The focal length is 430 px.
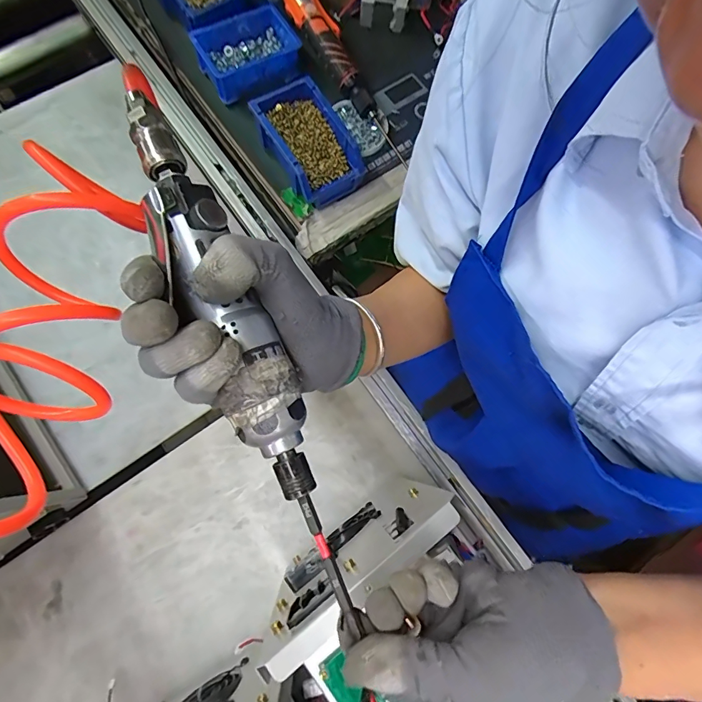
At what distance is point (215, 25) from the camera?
66.4 cm

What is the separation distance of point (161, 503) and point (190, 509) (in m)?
0.040

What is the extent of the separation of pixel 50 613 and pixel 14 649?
0.163ft

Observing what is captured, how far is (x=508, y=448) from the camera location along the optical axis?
416mm

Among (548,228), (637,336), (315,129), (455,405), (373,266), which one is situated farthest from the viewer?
(373,266)

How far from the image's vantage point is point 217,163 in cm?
66.8

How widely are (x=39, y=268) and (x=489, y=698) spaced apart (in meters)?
0.698

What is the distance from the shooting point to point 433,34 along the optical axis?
713 mm

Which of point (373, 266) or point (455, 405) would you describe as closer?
point (455, 405)

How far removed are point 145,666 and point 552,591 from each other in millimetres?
505

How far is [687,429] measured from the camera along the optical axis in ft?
0.702

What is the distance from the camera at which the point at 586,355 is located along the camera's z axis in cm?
23.1

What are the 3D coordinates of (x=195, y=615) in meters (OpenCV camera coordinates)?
(-0.191, 0.325, 0.526)

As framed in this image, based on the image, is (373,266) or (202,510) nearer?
(202,510)

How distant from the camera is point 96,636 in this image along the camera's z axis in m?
0.514

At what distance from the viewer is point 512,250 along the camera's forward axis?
0.808 feet

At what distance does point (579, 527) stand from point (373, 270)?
0.742 metres

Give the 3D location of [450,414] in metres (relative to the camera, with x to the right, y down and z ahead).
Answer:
(0.107, 0.068, 0.461)

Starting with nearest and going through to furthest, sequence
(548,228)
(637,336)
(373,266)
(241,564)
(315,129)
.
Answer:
(637,336), (548,228), (241,564), (315,129), (373,266)

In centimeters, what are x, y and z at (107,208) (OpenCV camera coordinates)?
(-13.9, -8.1, 24.3)

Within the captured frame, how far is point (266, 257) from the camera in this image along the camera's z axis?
217mm

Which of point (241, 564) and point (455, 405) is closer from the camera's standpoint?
point (455, 405)

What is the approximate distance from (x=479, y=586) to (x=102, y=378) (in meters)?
0.540
